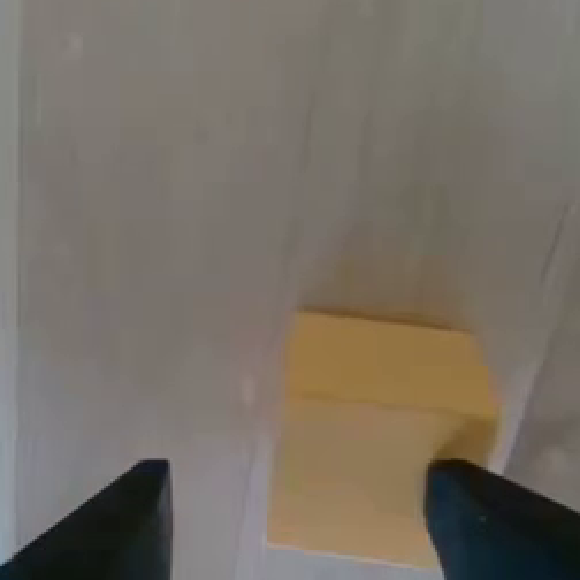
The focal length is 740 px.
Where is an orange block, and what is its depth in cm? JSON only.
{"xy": [392, 406], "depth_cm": 10.2}
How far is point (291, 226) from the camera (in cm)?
11.5
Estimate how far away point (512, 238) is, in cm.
11.2
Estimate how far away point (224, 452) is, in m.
0.135
